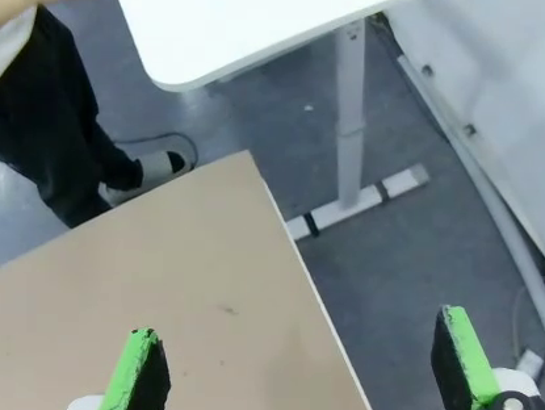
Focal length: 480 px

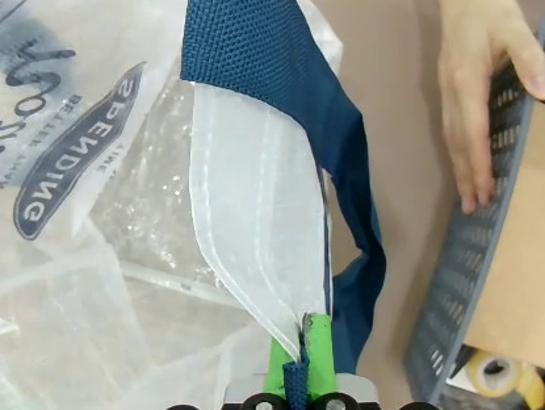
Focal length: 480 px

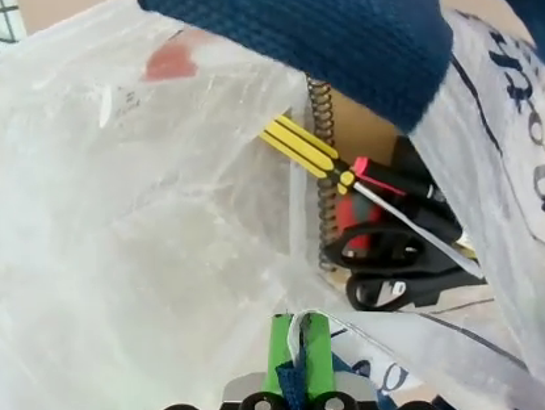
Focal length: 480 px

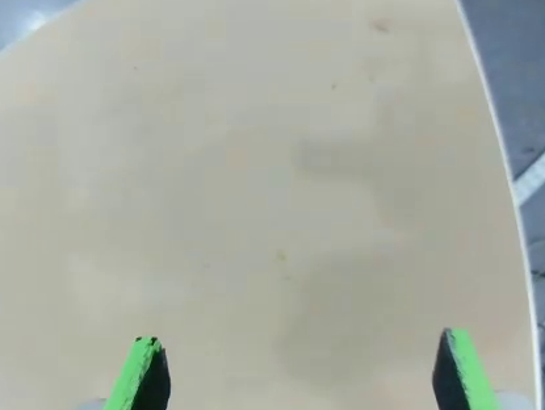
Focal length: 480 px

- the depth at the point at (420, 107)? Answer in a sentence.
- As far as I can tell, the point at (420, 107) is 0.40 metres from the camera.
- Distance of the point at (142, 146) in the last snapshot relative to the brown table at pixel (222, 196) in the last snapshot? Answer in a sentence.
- The distance separating the brown table at pixel (222, 196) in the last snapshot and the point at (142, 146) in the last snapshot is roughly 0.09 metres.
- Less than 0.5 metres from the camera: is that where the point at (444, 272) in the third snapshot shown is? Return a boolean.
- true
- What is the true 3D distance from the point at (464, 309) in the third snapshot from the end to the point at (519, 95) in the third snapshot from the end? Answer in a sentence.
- The vector from the point at (464, 309) in the third snapshot from the end to the point at (519, 95) in the third snapshot from the end has a length of 0.14 metres.
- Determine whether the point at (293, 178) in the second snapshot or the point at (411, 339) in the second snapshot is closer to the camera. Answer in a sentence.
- Of the point at (293, 178) in the second snapshot and the point at (411, 339) in the second snapshot, the shallower in depth is the point at (293, 178) in the second snapshot.
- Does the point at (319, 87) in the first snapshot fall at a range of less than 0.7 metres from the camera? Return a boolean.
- false
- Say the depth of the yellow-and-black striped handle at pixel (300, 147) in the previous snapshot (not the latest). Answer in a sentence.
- The yellow-and-black striped handle at pixel (300, 147) in the previous snapshot (not the latest) lies at roughly 0.34 metres from the camera.
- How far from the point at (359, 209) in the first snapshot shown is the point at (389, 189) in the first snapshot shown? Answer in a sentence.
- Measured in 3D, the distance from the point at (389, 189) in the first snapshot shown to the point at (359, 209) in the first snapshot shown is 0.12 metres.
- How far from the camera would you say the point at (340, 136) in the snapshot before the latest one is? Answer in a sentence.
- The point at (340, 136) in the snapshot before the latest one appears at a camera distance of 0.34 metres.
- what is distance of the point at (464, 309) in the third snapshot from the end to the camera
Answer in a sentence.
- The depth at the point at (464, 309) in the third snapshot from the end is 0.27 metres.
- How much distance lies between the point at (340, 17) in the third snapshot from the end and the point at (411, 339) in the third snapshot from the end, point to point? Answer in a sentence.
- The distance separating the point at (340, 17) in the third snapshot from the end and the point at (411, 339) in the third snapshot from the end is roughly 0.29 metres.
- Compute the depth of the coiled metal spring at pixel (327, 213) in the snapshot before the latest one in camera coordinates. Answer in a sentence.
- The distance from the camera to the coiled metal spring at pixel (327, 213) in the snapshot before the latest one is 0.36 metres.
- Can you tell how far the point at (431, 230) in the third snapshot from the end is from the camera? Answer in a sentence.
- The point at (431, 230) in the third snapshot from the end sits 0.40 metres from the camera.
